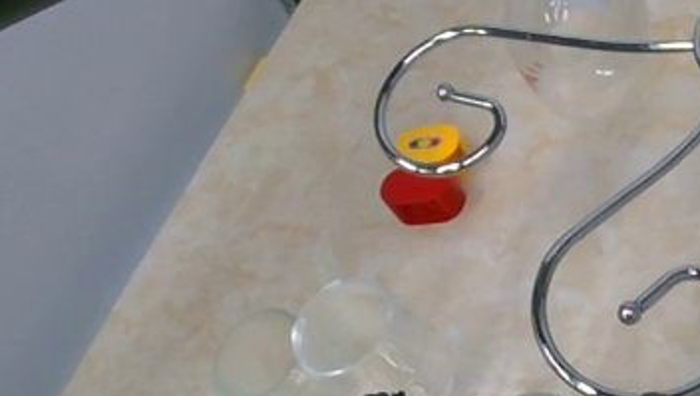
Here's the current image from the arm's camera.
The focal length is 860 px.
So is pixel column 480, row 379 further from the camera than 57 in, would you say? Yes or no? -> no
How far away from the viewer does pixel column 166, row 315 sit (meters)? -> 0.817 m
